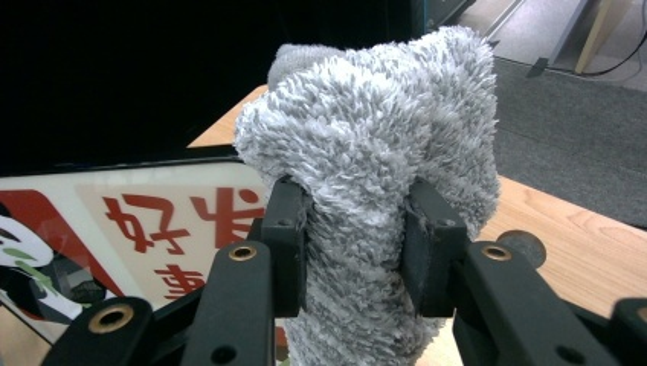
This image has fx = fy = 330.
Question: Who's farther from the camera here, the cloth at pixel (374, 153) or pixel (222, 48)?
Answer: Pixel (222, 48) sits farther back.

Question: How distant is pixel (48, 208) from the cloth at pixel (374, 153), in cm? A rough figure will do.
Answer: Estimated: 20 centimetres.

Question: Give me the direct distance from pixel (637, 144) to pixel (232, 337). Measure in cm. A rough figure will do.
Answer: Approximately 149 centimetres.

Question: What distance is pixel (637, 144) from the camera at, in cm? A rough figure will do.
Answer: Its depth is about 109 centimetres.

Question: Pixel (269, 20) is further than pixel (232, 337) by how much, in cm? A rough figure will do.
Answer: It's 132 centimetres deeper.

